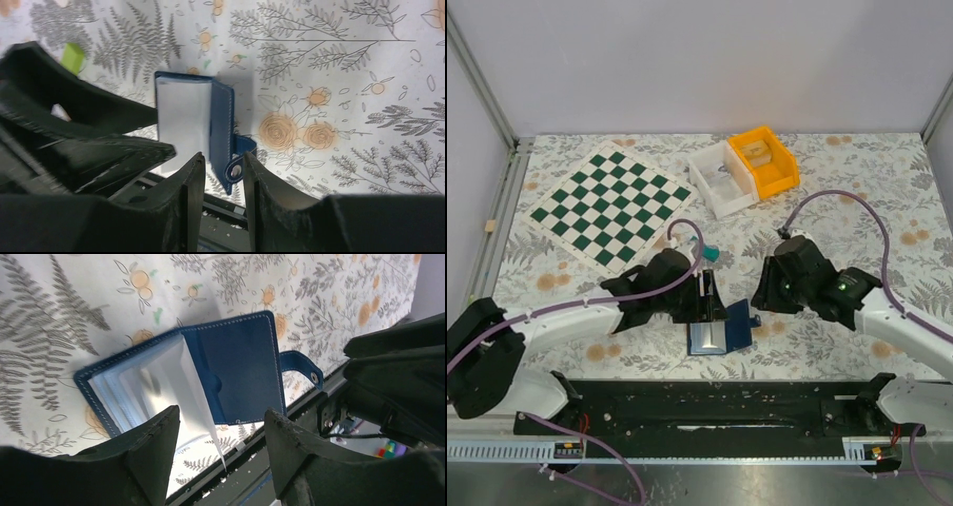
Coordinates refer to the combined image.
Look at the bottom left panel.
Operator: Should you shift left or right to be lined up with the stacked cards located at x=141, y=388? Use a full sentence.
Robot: To line up with the stacked cards located at x=141, y=388, the gripper must shift left.
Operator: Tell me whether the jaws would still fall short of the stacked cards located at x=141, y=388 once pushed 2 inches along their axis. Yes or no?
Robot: no
